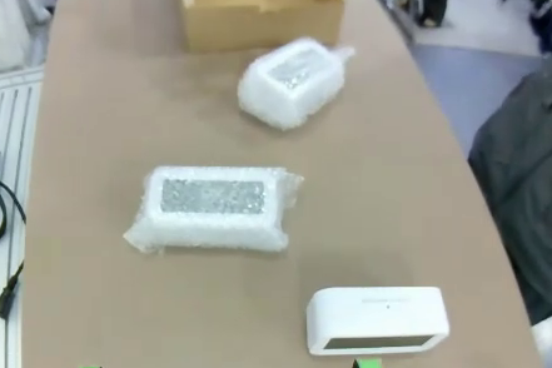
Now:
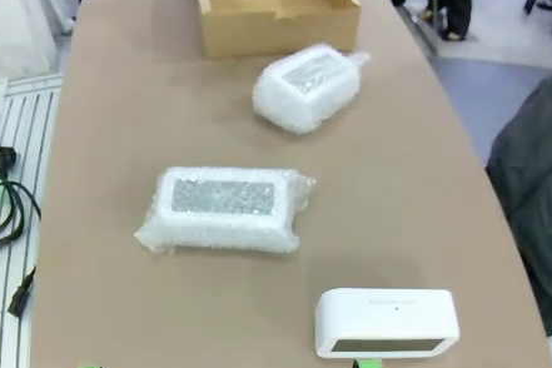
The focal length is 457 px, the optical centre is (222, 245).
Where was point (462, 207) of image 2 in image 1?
[447, 201]
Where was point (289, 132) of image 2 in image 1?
[275, 128]
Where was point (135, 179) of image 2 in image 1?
[121, 178]
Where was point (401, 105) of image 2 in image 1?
[385, 99]
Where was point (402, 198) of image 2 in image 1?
[388, 193]
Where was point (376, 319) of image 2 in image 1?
[368, 318]
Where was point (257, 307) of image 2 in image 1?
[248, 306]
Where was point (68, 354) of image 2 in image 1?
[61, 359]
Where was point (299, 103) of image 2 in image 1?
[285, 99]
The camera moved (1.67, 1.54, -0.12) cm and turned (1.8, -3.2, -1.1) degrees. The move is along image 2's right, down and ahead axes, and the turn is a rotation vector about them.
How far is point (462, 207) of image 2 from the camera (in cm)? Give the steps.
Same point in image 1: (447, 201)
Lens distortion: too large to triangulate
Depth by eye: about 53.4 cm
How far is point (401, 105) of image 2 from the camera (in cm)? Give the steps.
Same point in image 1: (385, 99)
Lens distortion: too large to triangulate
Depth by eye: about 61.8 cm
